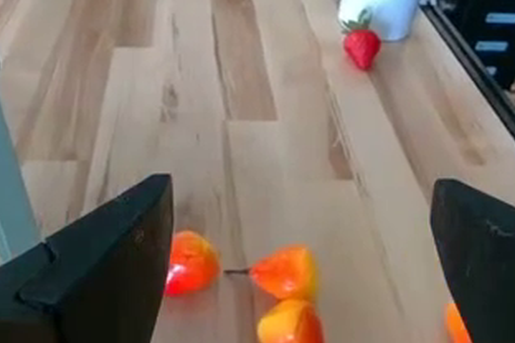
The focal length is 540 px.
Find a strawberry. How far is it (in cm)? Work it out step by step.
Location: (360, 38)
Edge pixels: (353, 22), (370, 67)
Size in the image = sqrt((370 - 353)**2 + (67 - 22)**2) = 48 px
True size ~ 4.4 cm
Depth = focal length * true size / size in the image = 540 * 4.4 / 48 = 49.5 cm
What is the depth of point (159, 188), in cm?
9.8
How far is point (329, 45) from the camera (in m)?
0.502
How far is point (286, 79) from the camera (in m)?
0.452
